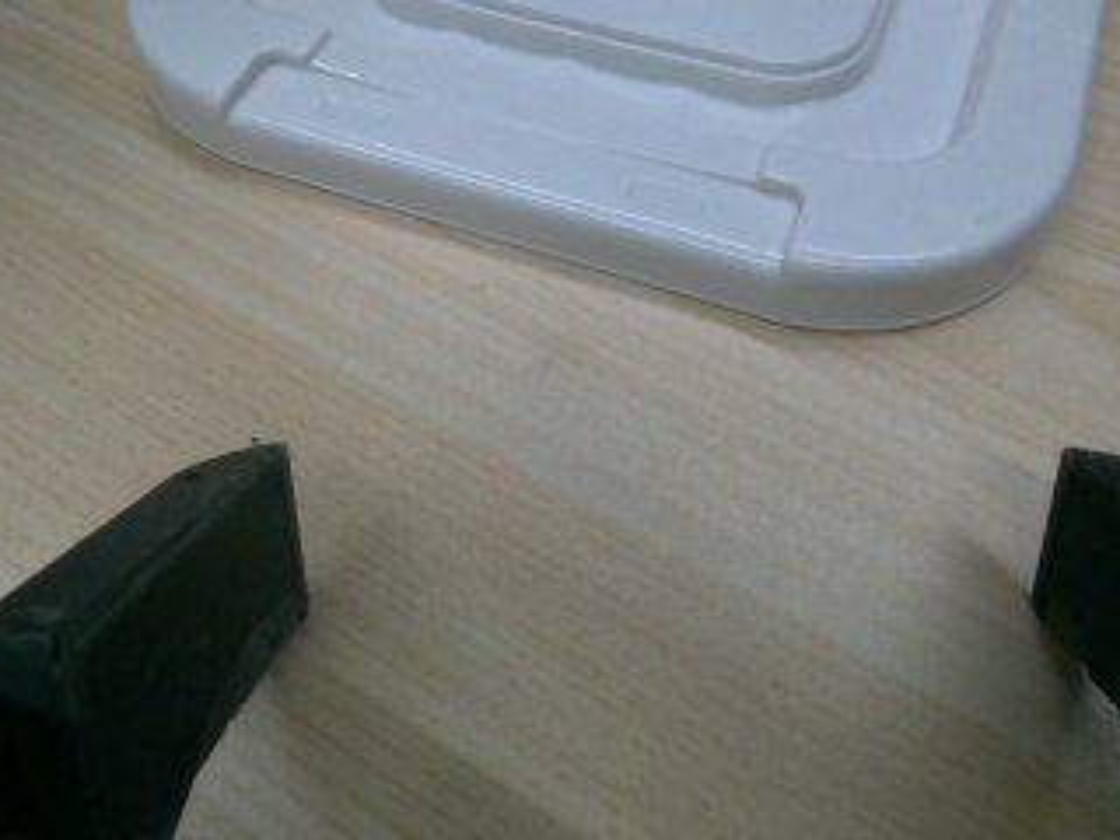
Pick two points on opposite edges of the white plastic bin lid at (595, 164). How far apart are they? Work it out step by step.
Actual size ≈ 13.3 cm
Opposite edges: (246, 164), (1076, 164)
Apparent size = 1076 − 246 = 830 px
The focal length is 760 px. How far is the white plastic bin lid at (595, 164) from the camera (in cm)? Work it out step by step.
Distance = focal length × actual size / apparent size = 760 × 13.3 / 830 = 12.2 cm
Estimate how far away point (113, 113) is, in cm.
13.7
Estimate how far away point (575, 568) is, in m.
0.099
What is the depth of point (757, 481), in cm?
10.4
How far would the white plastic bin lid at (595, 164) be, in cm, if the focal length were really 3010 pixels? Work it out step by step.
Distance = focal length × actual size / apparent size = 3010 × 13.3 / 830 = 48.2 cm
